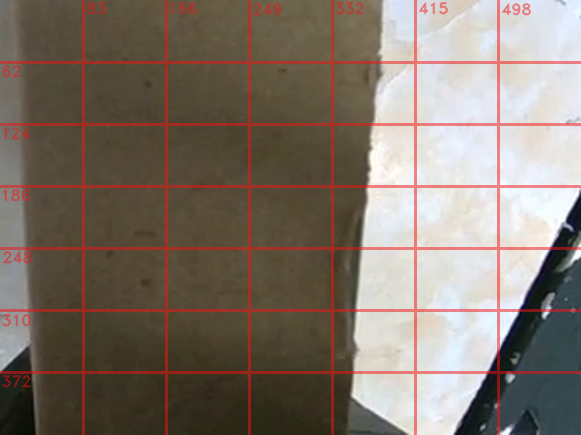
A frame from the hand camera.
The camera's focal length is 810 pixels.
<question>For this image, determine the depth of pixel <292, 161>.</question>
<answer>7.8 cm</answer>
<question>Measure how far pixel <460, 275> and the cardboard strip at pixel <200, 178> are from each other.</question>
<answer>17.1 cm</answer>
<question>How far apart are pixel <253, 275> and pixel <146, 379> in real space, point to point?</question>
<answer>1.6 cm</answer>
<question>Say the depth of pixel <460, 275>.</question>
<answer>23.8 cm</answer>
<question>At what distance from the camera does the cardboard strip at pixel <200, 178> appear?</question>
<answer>7.7 cm</answer>
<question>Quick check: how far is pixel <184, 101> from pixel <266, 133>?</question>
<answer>0.8 cm</answer>
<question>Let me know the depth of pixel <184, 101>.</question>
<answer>7.5 cm</answer>
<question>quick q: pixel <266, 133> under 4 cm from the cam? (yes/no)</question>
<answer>no</answer>
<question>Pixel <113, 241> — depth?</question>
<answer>7.7 cm</answer>
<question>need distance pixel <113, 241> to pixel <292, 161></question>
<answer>1.9 cm</answer>
